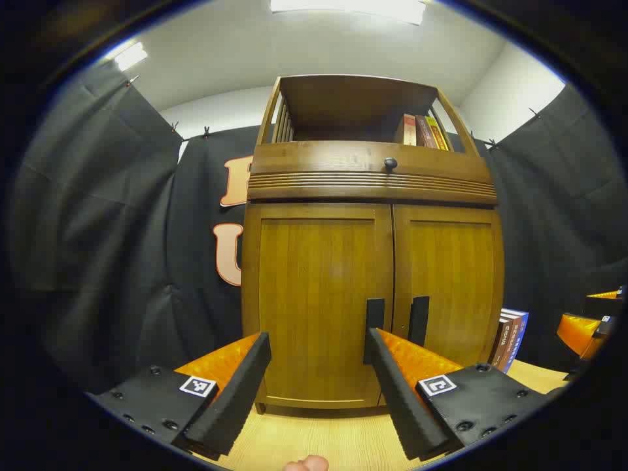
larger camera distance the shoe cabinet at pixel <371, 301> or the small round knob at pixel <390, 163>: The small round knob
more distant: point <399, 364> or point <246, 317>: Point <246, 317>
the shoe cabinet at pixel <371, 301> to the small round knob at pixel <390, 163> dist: 298mm
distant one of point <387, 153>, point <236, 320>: Point <236, 320>
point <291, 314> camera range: 347mm
